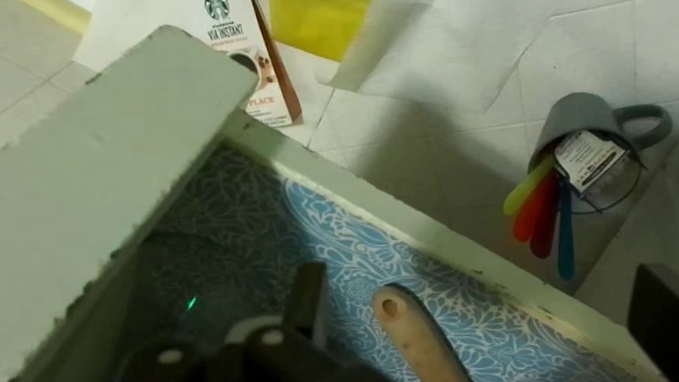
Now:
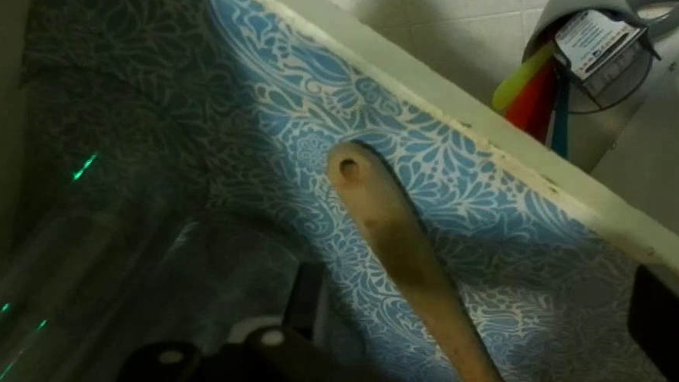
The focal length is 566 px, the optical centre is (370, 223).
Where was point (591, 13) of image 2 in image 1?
[584, 133]
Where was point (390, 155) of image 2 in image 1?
[420, 293]
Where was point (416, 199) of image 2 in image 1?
[442, 324]
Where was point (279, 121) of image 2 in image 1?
[334, 270]
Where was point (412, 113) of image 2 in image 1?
[436, 265]
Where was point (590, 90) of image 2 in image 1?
[588, 197]
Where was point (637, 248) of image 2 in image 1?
[622, 359]
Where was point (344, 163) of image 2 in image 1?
[385, 302]
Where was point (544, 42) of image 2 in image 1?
[545, 156]
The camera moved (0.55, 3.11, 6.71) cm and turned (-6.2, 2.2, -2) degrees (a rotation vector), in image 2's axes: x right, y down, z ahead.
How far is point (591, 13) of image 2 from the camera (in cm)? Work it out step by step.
In image 1: (584, 133)
Lens distortion: small
With the camera's turn undone = (584, 133) rotated by (6.2, -2.2, 2) degrees = (568, 78)
Shift in y = 78 - 13 = 65 px
Pixels from centre = 78 - 223 = -145 px
Depth = (focal length * move down - pixels from centre * move ahead) / shift = (566 * 3.11 - (-145) * 6.71) / 65 = (1760.26 - (-972.95)) / 65 = 2733.21 / 65 = 42.0 cm
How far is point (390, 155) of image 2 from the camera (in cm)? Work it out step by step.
In image 1: (420, 293)
Lens distortion: small
With the camera's turn undone = (420, 293) rotated by (6.2, -2.2, 2) degrees = (396, 233)
Shift in y = 233 - 155 = 78 px
Pixels from centre = 233 - 223 = 10 px
Depth = (focal length * move down - pixels from centre * move ahead) / shift = (566 * 3.11 - 10 * 6.71) / 78 = (1760.26 - 67.1) / 78 = 1693.16 / 78 = 21.7 cm
